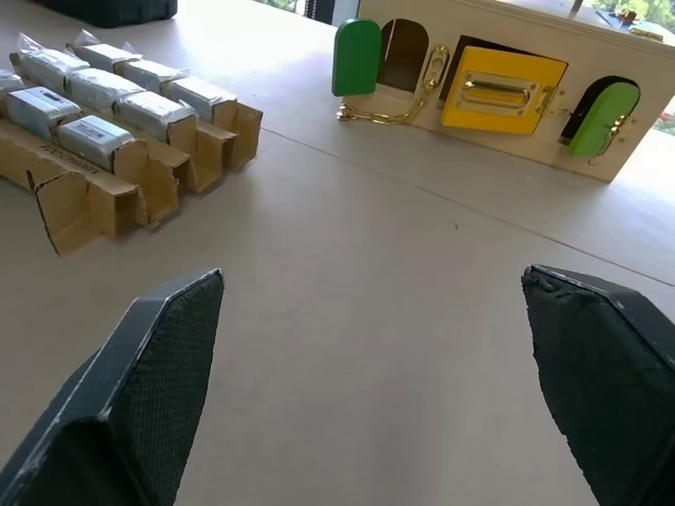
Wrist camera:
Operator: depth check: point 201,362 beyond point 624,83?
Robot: No
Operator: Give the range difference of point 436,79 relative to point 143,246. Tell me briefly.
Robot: 0.147 meters more distance.
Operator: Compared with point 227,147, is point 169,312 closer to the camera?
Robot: Yes
